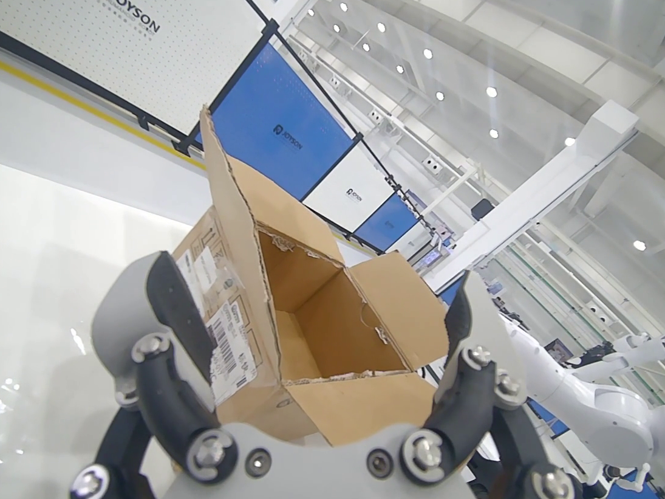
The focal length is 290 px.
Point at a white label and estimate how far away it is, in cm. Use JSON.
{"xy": [232, 366], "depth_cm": 25.5}
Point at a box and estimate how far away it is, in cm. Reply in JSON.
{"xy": [322, 346], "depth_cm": 56.1}
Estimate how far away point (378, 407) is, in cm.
29.0
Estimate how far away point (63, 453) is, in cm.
21.6
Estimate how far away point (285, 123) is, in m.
2.589
